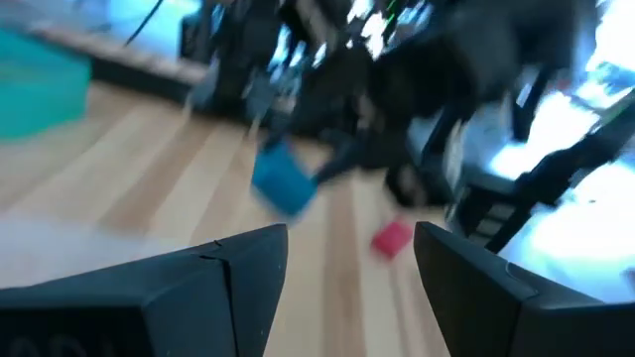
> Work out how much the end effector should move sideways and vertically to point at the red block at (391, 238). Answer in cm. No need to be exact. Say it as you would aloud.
seven centimetres to the right, then fourteen centimetres down
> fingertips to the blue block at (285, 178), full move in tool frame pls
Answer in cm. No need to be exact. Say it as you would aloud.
three centimetres to the left, then zero centimetres up, then five centimetres forward
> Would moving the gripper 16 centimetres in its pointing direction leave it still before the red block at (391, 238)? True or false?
true
